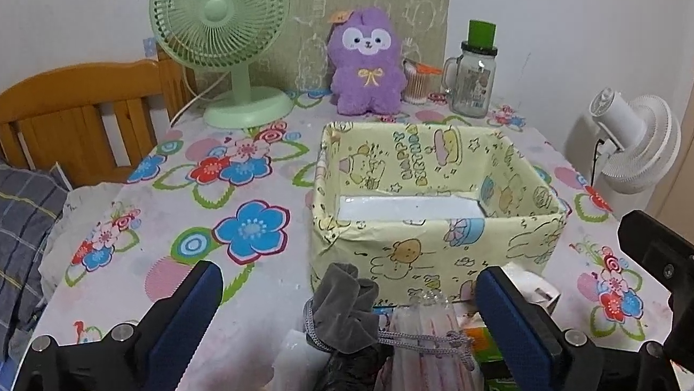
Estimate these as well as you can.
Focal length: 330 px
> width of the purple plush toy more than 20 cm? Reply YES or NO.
NO.
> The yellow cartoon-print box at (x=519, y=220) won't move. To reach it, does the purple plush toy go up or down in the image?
Down.
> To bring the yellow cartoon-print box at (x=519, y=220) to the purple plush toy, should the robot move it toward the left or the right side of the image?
Left.
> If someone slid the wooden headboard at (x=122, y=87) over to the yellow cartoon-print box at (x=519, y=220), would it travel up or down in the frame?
Down.
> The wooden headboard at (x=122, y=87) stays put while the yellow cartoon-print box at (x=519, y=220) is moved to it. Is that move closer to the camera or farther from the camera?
Farther.
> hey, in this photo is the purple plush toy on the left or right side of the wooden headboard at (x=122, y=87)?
Right.
